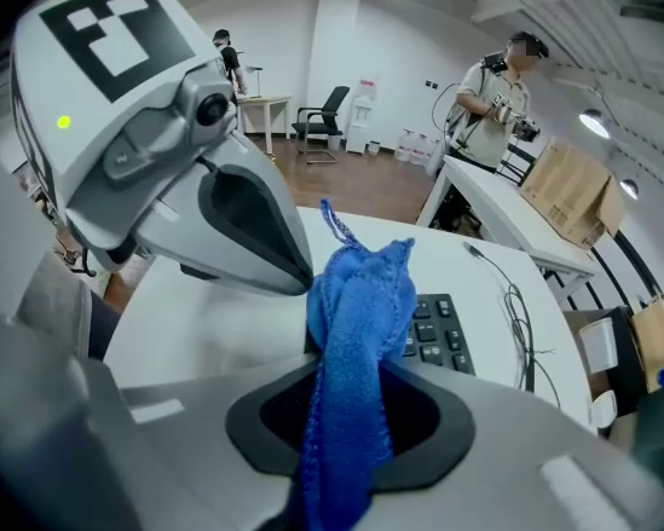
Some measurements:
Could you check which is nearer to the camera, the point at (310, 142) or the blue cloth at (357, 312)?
The blue cloth at (357, 312)
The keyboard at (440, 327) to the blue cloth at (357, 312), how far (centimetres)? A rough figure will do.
About 9 centimetres
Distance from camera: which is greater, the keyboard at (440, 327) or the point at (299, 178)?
The point at (299, 178)
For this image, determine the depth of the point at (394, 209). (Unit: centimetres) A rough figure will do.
About 173 centimetres
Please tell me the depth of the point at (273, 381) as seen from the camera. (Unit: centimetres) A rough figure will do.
About 7 centimetres
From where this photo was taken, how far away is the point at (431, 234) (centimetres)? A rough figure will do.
About 25 centimetres
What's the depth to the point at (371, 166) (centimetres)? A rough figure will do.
About 243 centimetres
